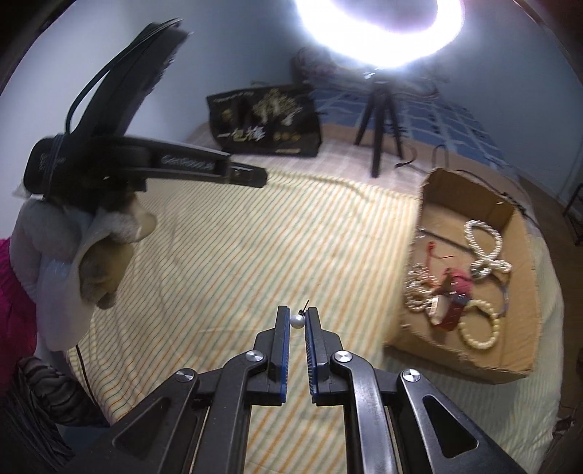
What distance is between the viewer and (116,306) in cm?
24.5

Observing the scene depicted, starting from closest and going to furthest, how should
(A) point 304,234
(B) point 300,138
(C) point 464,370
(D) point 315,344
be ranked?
(D) point 315,344, (C) point 464,370, (A) point 304,234, (B) point 300,138

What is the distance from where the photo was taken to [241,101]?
0.363 m

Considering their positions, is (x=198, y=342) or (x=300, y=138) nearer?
(x=198, y=342)

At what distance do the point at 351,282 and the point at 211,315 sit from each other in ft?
0.524

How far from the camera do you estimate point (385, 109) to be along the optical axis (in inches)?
12.00

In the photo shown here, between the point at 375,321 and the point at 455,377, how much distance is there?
0.370 feet

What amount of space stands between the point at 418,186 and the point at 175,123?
0.643 meters

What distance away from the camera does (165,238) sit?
0.312m

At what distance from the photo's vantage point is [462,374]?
0.510 ft

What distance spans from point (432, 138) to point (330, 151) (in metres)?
0.370

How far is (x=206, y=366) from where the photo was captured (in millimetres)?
196

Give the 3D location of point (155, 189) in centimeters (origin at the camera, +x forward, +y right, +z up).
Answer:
(40.1, -29.5, 13.8)

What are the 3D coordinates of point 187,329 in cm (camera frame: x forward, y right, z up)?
(22.3, -11.9, -8.6)

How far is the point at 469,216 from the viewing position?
0.899 feet

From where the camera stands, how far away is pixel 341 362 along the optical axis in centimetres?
7.1

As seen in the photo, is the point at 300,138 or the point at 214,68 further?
the point at 214,68
